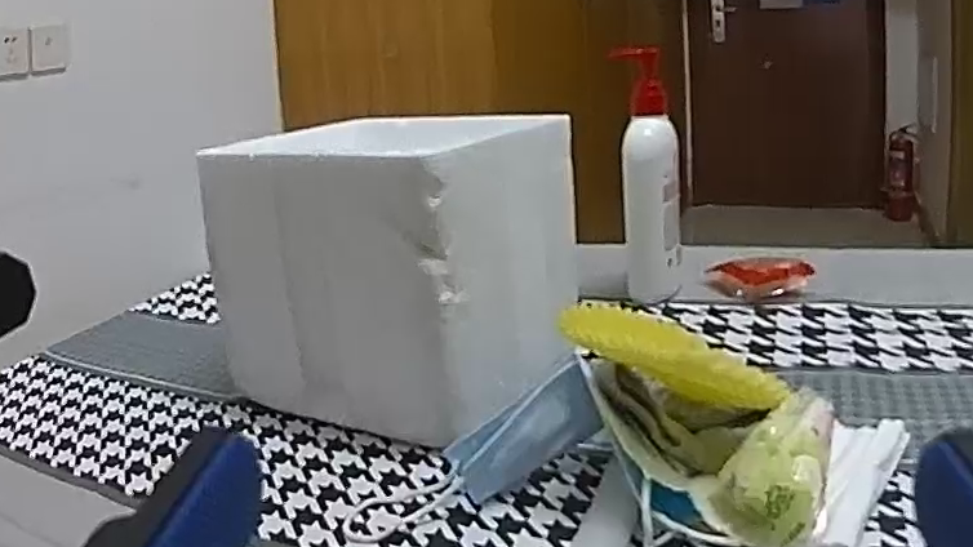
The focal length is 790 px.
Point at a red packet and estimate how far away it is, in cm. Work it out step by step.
Location: (760, 278)
Endpoints: (706, 279), (809, 279)
Apparent size = 809 - 706 = 103 px
Real size: about 8.7 cm
Distance from the camera = focal length * real size / apparent size = 790 * 8.7 / 103 = 66.7 cm
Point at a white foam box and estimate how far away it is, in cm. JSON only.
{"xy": [389, 284], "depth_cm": 39.3}
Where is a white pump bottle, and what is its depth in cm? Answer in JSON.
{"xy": [653, 187], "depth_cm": 60.5}
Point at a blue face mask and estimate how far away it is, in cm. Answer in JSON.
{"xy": [524, 435], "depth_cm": 36.6}
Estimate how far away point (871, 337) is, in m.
0.525
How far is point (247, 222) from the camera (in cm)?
42.4
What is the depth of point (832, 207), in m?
4.048
